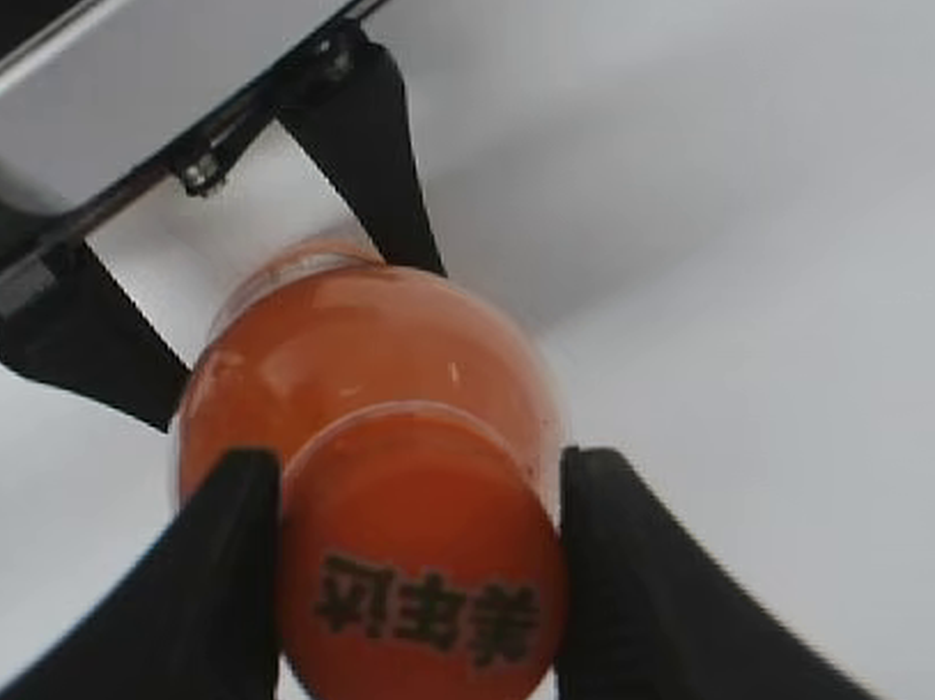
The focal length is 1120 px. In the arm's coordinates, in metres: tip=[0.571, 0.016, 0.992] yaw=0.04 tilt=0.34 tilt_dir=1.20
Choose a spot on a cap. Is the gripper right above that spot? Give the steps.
Cap: pixel (423, 604)
Where the gripper would land: (423, 538)
Gap right in the picture ≈ -0.003 m
Gap up in the picture ≈ -0.001 m
Picture right, in the arm's axes = (cos(yaw), sin(yaw)) = (cos(0.04), sin(0.04)) = (0.999, 0.040)
Picture up, in the arm's axes = (-sin(yaw), cos(yaw)) = (-0.040, 0.999)
Move = gap right * picture right + gap up * picture up = -0.003 * (0.999, 0.040) + (-0.001) * (-0.040, 0.999) = (-0.003, -0.001) m
Goal = tip + move = (0.571, 0.016) + (-0.003, -0.001) = (0.568, 0.015) m
Distance to move = sqrt((-0.003)^2 + (-0.001)^2) = 0.003 m
Lined up (within 0.02 m)? 0.003 < 0.02, so yes
